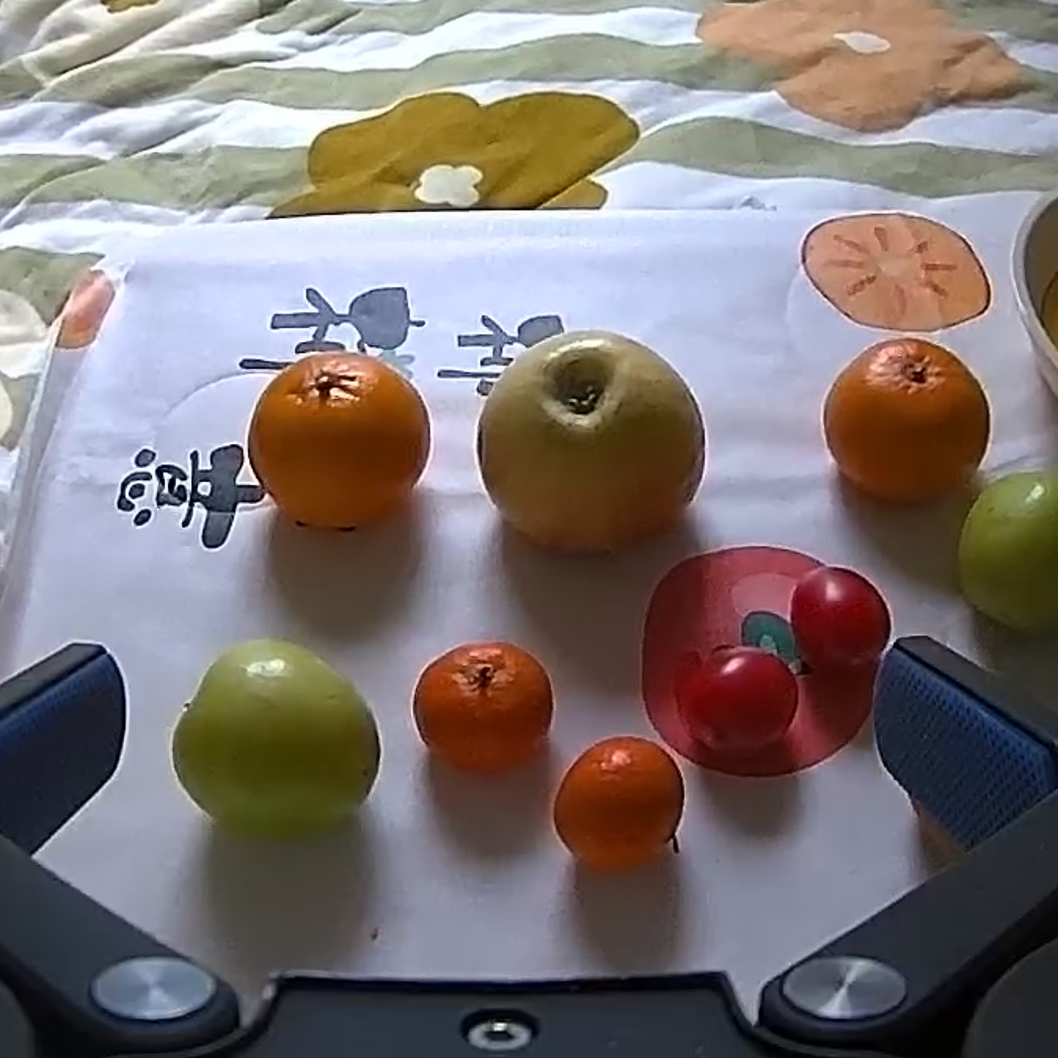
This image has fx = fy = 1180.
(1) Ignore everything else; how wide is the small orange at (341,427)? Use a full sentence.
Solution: The real-world width of the small orange at (341,427) is close to 6.0 centimeters.
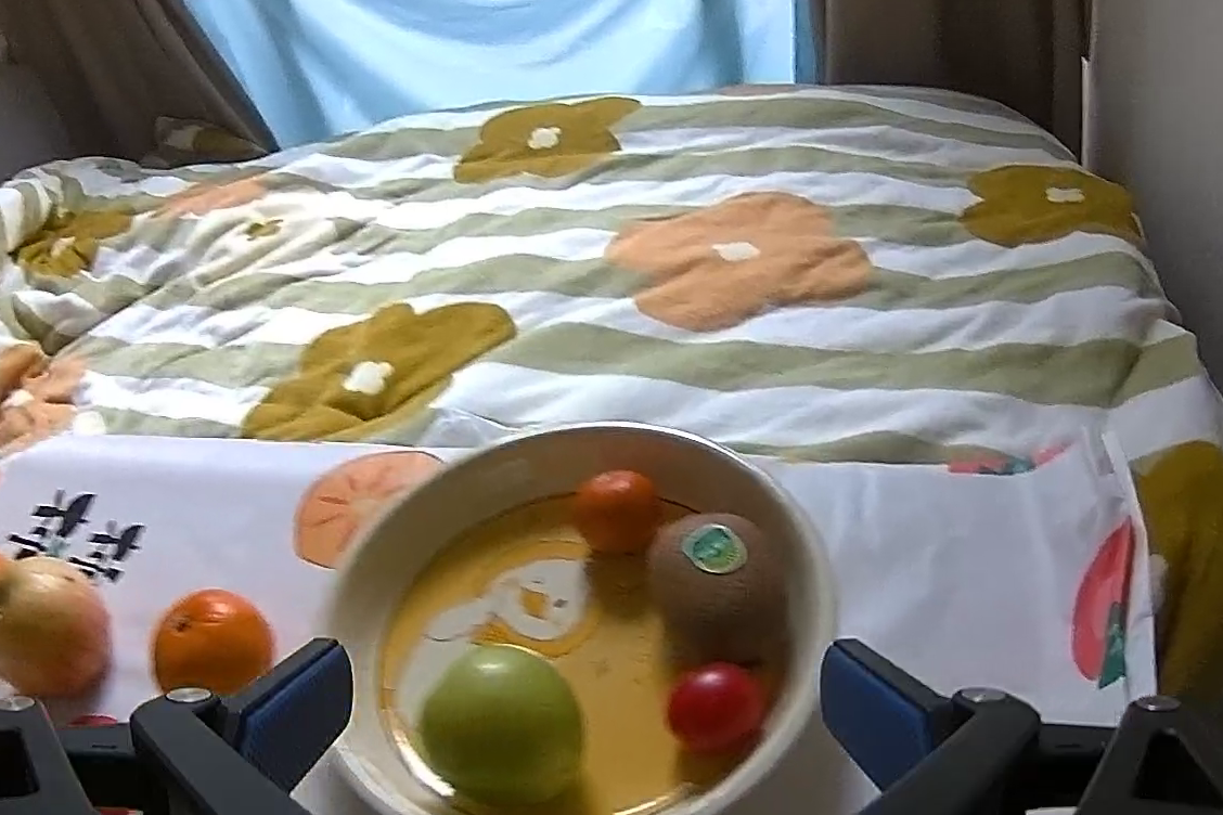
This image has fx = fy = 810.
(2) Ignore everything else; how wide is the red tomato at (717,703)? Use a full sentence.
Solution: The real-world width of the red tomato at (717,703) is close to 3.4 centimeters.
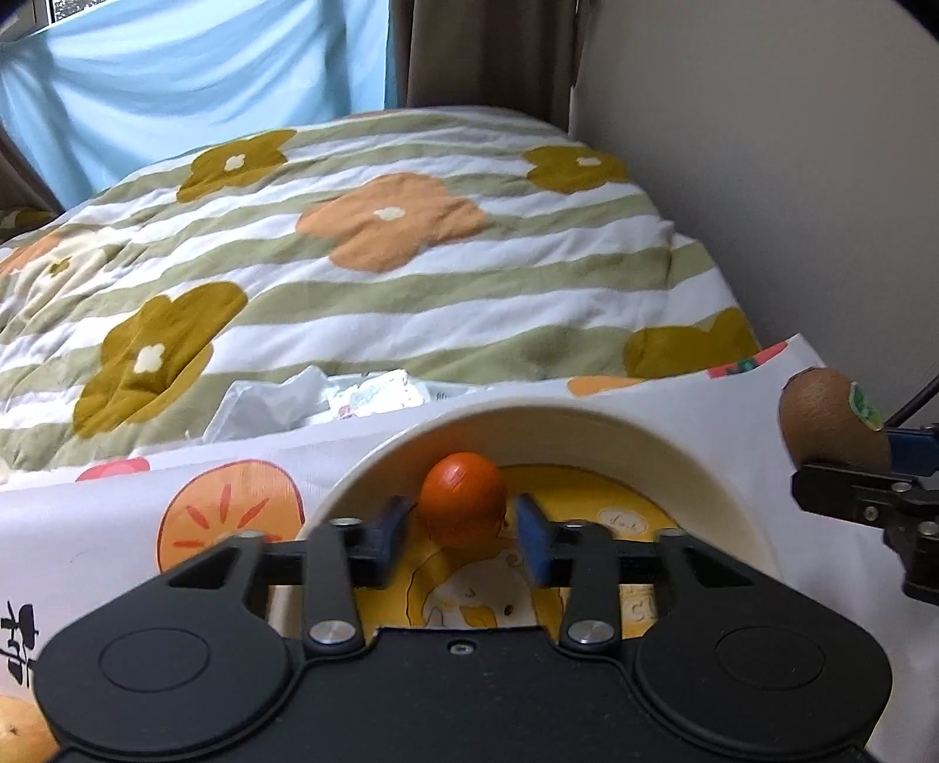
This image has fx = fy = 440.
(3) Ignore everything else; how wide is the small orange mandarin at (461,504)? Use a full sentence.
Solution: The real-world width of the small orange mandarin at (461,504) is close to 2.9 centimeters.
